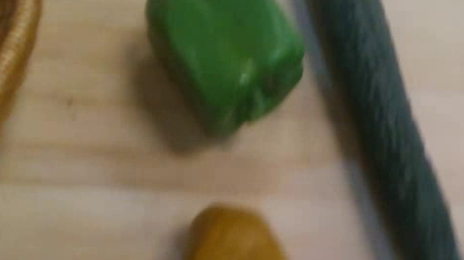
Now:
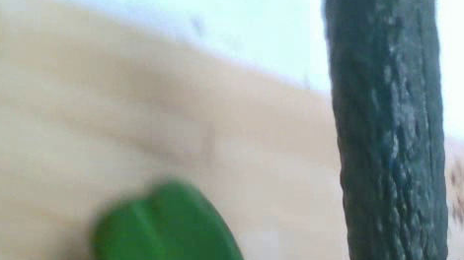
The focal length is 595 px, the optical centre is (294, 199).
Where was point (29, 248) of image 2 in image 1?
[97, 55]
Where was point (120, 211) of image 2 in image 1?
out of view
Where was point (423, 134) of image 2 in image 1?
out of view
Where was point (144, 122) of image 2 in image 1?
out of view
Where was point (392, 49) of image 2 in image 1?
out of view
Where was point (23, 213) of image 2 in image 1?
[83, 27]
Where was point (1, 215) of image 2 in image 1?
[66, 32]
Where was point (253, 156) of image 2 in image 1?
out of view
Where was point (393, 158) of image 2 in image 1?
out of view
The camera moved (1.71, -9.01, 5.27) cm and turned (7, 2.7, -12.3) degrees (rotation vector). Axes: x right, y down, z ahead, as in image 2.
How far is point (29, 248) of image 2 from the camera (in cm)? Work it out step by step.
In image 1: (97, 55)
Lens distortion: small
Corrected for the turn = (97, 55) rotated by (-7, -2.7, 12.3) degrees = (99, 87)
Parallax in y = 87 − 248 = -161 px
Pixels from centre = 87 − 199 = -112 px
Depth = (focal length × move down − pixels from centre × move ahead) ÷ parallax = (595 × (-9.01) − (-112) × 5.27) ÷ (-161) = (-5360.95 − (-590.24)) ÷ (-161) = -4770.71 ÷ (-161) = 29.6 cm
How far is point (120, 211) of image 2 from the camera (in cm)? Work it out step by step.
In image 1: out of view, so can't triangulate
Estimated depth ≈ 26.7 cm
